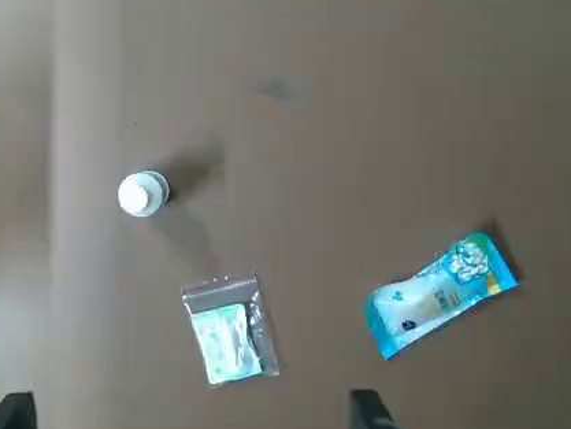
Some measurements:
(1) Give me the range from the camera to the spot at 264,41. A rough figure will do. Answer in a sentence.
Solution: It's roughly 59 cm from the lens.
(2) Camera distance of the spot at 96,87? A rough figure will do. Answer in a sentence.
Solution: I'd estimate 58 cm.
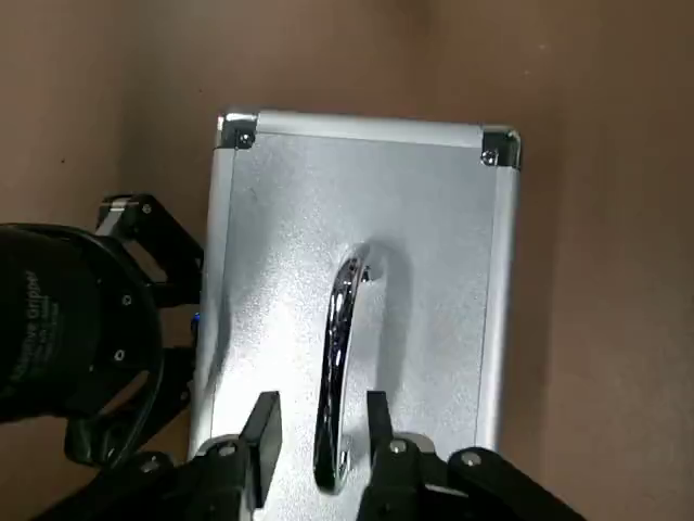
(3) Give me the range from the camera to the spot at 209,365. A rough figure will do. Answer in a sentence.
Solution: It's roughly 21 cm from the lens.
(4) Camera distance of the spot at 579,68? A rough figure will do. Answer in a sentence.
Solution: I'd estimate 36 cm.
